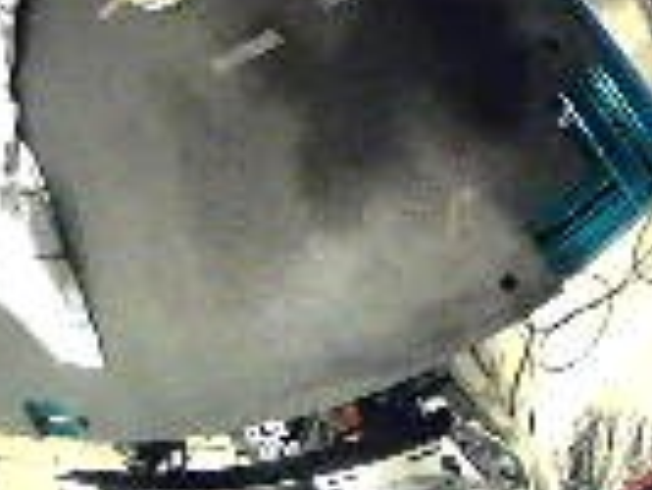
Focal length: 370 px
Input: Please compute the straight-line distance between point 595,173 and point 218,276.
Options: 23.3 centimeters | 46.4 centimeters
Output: 23.3 centimeters
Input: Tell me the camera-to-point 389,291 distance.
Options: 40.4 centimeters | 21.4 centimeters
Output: 21.4 centimeters
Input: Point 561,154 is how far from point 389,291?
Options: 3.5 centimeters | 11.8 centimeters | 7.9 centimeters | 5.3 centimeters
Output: 11.8 centimeters
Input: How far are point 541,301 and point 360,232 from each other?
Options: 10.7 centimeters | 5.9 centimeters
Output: 10.7 centimeters
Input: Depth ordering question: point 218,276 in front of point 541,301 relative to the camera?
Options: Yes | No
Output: No
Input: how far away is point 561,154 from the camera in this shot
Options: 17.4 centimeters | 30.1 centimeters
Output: 17.4 centimeters
